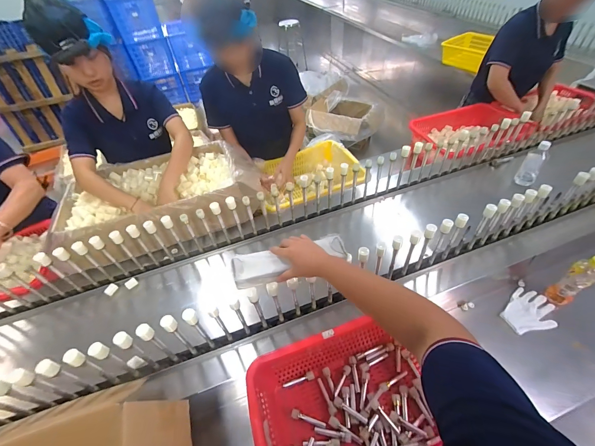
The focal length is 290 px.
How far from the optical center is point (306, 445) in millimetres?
723

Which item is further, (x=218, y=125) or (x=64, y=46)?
(x=218, y=125)

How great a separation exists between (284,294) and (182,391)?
0.354 metres

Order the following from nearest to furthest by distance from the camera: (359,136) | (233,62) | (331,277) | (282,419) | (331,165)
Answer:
(331,277), (282,419), (233,62), (331,165), (359,136)

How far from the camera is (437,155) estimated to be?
1067 mm

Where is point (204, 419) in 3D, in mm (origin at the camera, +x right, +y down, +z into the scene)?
(-262, 554, 806)

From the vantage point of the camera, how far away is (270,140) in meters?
1.260

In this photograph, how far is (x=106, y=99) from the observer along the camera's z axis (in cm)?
100.0

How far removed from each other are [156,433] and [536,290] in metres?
1.182

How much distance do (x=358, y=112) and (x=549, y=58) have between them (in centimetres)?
134.3

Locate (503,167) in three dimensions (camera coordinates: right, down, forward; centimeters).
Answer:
(83.2, -22.4, 115.1)

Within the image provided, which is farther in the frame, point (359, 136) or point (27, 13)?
point (359, 136)

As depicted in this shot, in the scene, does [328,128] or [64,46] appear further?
[328,128]

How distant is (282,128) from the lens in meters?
1.247

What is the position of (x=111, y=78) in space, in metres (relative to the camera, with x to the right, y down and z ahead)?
(-0.637, -0.494, 0.977)

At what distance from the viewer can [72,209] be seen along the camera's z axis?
39.12 inches

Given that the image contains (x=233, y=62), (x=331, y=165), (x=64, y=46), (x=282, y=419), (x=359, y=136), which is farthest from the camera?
(x=359, y=136)

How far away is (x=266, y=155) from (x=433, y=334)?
3.445 ft

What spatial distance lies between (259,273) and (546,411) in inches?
38.85

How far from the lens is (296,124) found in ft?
4.055

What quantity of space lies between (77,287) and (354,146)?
204.2 centimetres

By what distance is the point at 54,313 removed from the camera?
0.910 m

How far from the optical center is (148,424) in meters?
0.553
